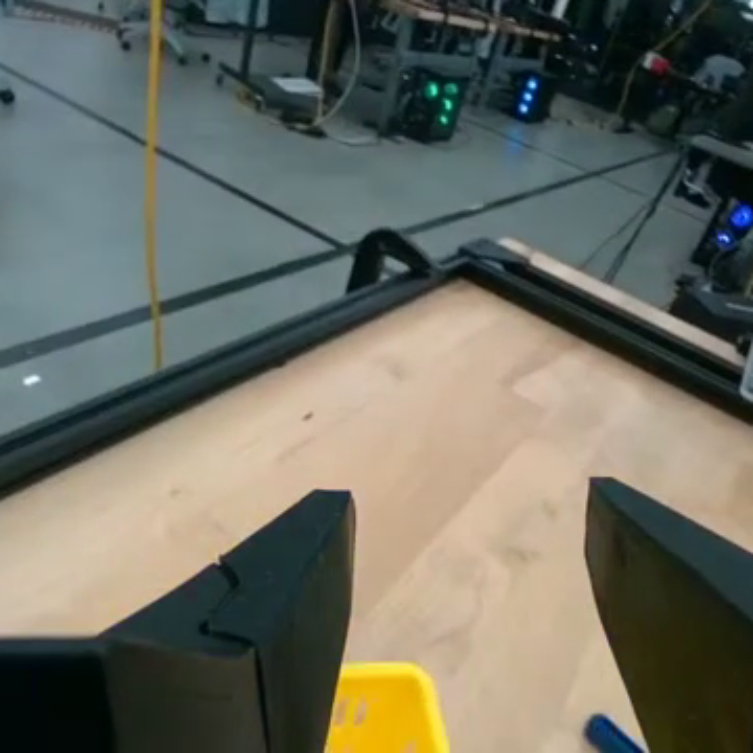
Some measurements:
sideways offset of the yellow tray at <388, 712> from fingertips	1.6 cm left
gripper approach offset of the yellow tray at <388, 712>	7.3 cm
the yellow tray at <388, 712> vert. offset from the gripper's centerline, wrist cam	12.0 cm down
